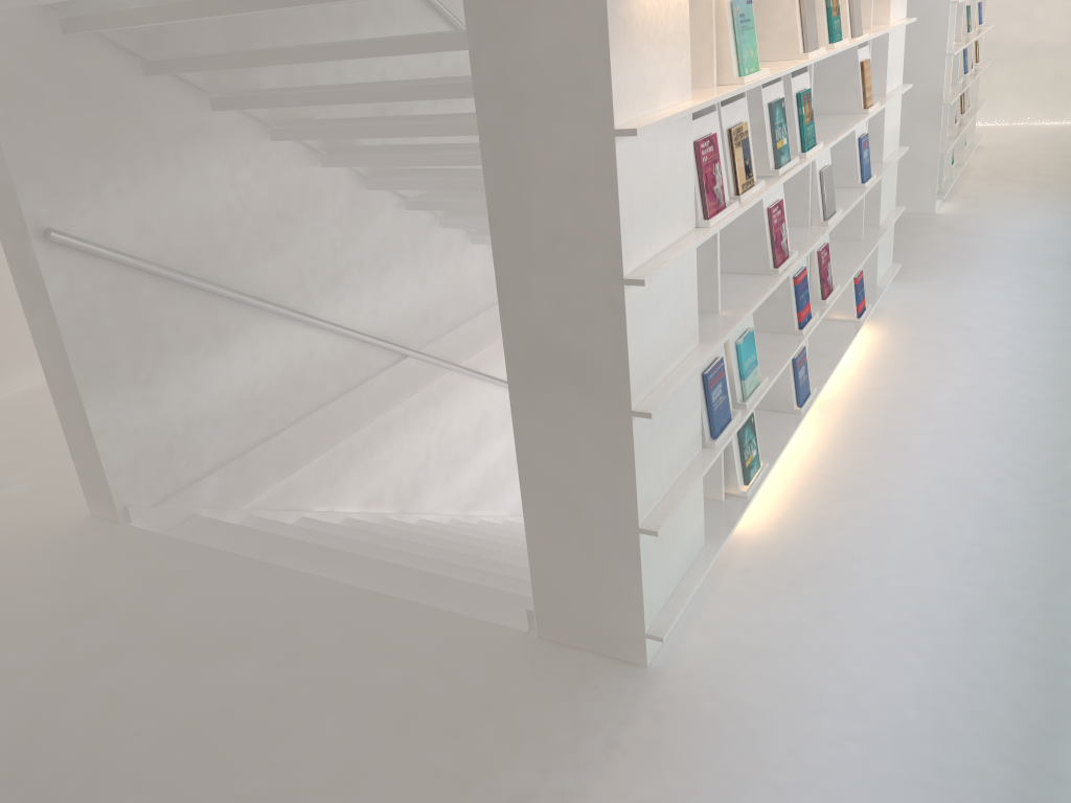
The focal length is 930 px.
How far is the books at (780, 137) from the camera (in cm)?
304.4
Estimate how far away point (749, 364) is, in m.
3.005
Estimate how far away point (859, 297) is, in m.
4.562
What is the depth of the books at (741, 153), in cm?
276.1
